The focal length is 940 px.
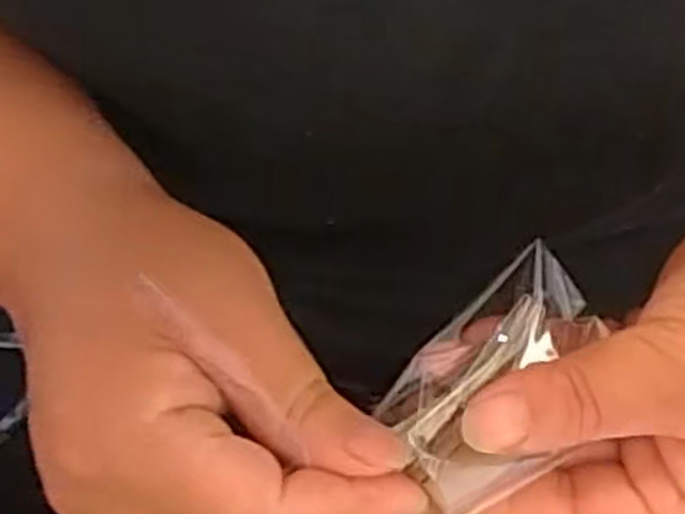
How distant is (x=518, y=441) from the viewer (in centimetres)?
22.2

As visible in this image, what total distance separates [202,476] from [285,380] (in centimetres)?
3.1

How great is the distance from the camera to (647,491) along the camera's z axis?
230mm

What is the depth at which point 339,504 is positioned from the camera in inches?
8.37

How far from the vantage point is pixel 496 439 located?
22.2 centimetres

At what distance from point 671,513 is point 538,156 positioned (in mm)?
102

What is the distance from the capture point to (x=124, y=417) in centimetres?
20.7

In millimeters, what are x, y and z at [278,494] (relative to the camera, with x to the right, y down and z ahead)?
(-14, 52, 208)

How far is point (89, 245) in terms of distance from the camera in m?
0.236

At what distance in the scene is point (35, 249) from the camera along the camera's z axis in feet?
0.815

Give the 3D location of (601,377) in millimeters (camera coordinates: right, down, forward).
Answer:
(62, 29, 220)

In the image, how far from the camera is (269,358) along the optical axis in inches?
8.83

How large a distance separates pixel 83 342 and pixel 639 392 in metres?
0.129

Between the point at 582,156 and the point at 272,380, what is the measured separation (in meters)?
0.107

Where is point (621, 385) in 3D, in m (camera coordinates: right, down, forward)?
(0.067, 0.031, 0.218)

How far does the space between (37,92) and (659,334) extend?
17.8cm

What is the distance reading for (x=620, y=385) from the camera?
8.58 inches
